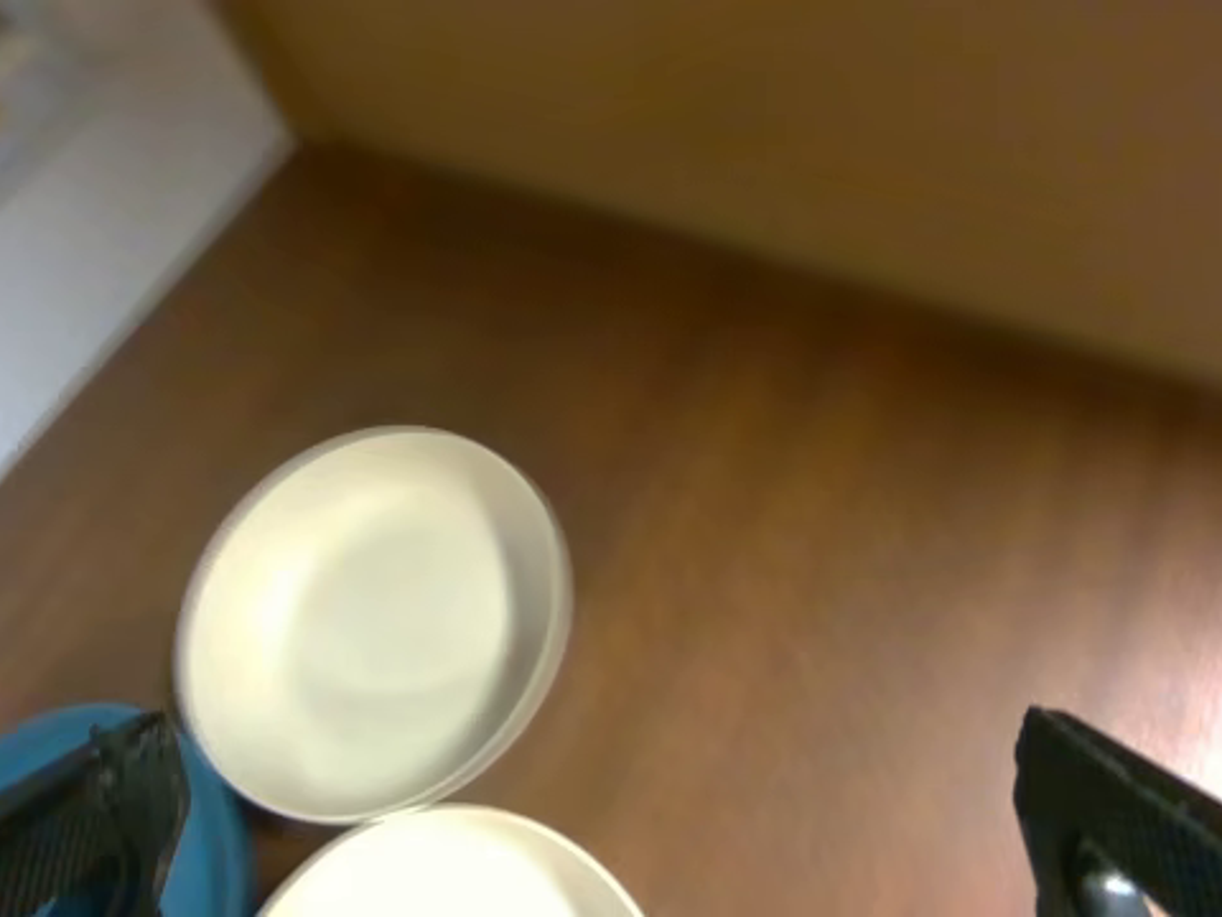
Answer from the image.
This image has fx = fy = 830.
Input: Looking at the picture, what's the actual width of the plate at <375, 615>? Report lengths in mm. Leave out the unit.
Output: 206
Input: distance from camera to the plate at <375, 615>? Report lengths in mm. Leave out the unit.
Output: 454
